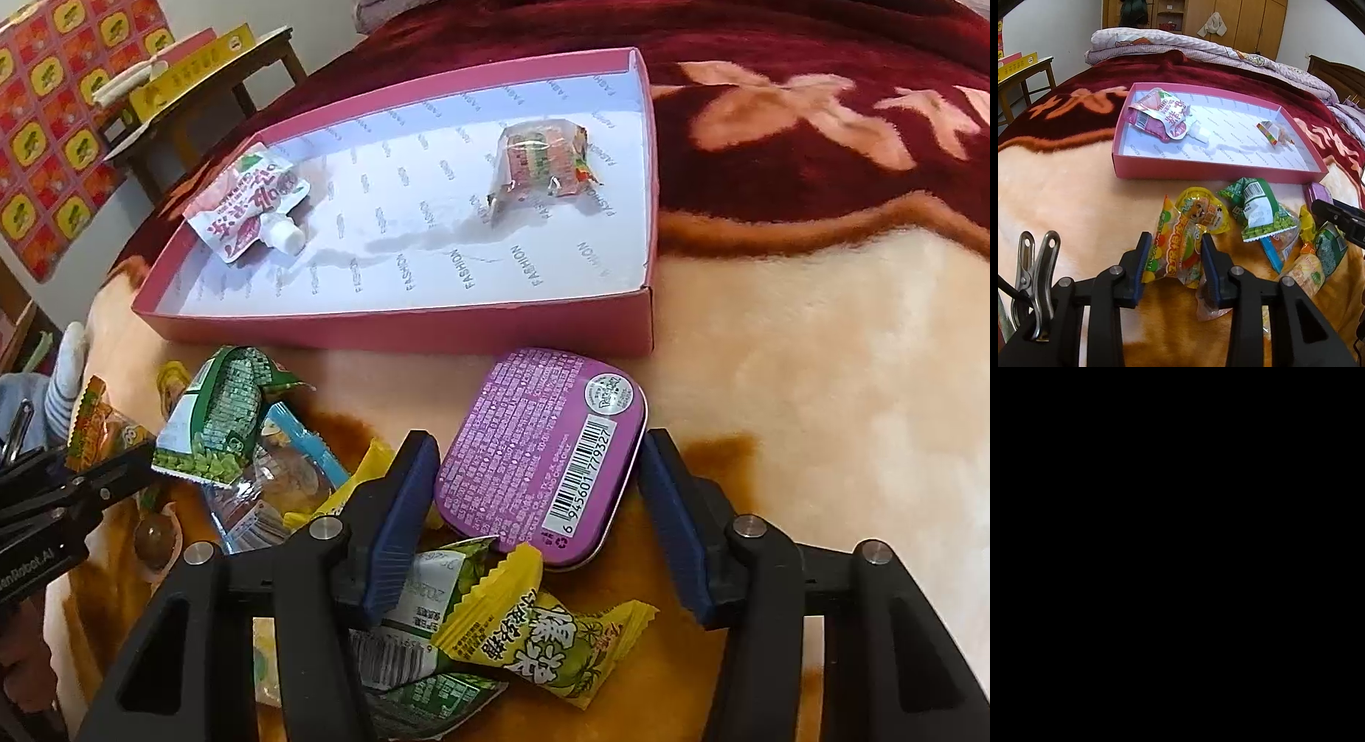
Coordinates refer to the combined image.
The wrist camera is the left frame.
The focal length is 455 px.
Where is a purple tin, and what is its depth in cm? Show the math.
Position in the image: (540, 455)
Opposite edges: (462, 423), (627, 485)
Size in the image = √((627 - 462)² + (485 - 423)²) = 176 px
True size ≈ 4.7 cm
Depth = focal length × true size / size in the image = 455 × 4.7 / 176 = 12.2 cm
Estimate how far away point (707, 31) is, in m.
0.35
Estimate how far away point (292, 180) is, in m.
0.23
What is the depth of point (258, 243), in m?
0.23
